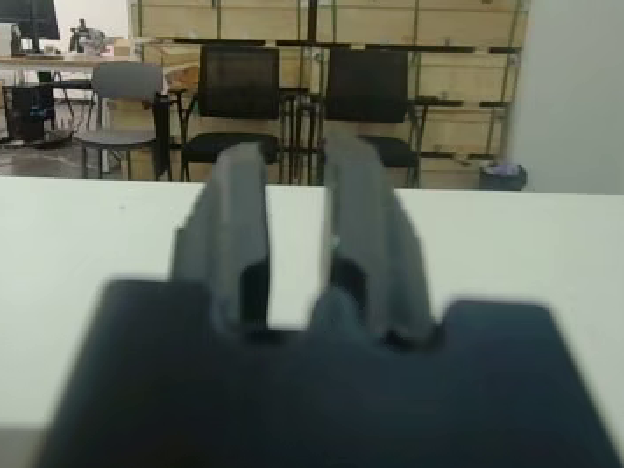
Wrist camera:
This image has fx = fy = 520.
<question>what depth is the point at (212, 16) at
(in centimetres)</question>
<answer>Approx. 252.8cm.</answer>
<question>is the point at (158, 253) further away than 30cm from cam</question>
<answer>Yes.</answer>
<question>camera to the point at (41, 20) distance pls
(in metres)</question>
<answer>Approx. 2.921m.</answer>
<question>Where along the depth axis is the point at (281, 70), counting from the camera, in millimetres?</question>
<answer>Approx. 2602mm.</answer>
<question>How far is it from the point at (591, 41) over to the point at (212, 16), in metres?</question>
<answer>Approx. 1.854m.</answer>
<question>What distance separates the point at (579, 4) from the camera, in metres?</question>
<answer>Approx. 2.435m.</answer>
